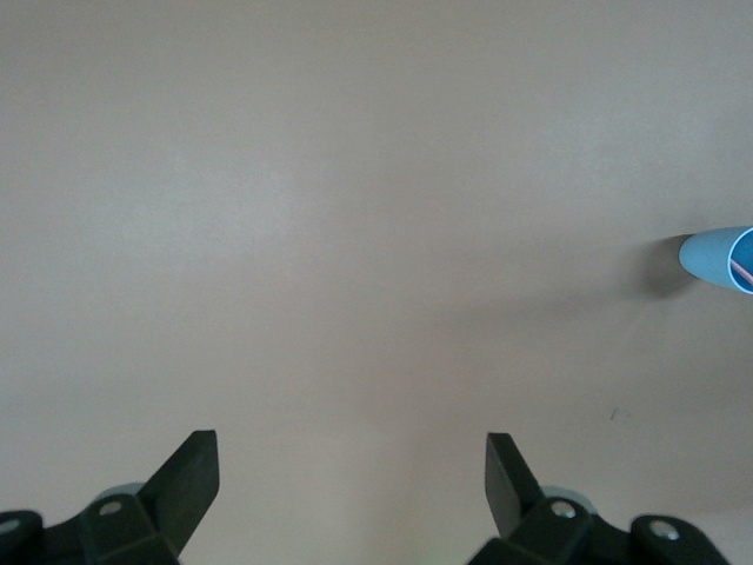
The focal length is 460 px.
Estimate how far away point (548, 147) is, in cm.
58.6
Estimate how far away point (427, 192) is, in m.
0.595
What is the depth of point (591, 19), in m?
0.564
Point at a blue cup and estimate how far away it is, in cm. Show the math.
Position in the image: (718, 256)
Edges: (715, 230), (715, 284)
Size in the image = 284 - 230 = 54 px
Physical size ≈ 6.6 cm
Distance from the camera = focal length · physical size / size in the image = 460 · 6.6 / 54 = 56.2 cm
